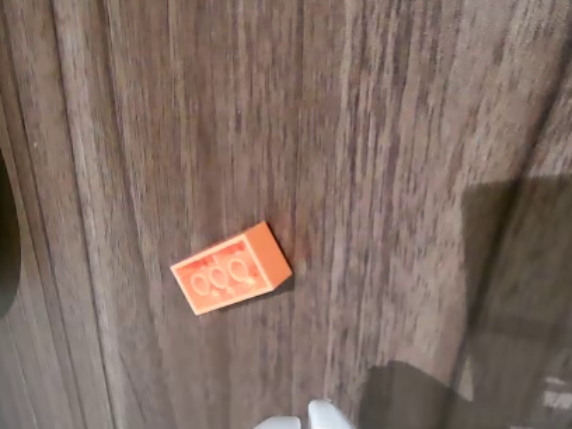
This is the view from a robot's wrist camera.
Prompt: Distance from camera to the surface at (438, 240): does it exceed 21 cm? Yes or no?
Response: No

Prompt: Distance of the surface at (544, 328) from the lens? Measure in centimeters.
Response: 10.6 cm

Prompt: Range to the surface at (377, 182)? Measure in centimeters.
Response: 11.6 cm

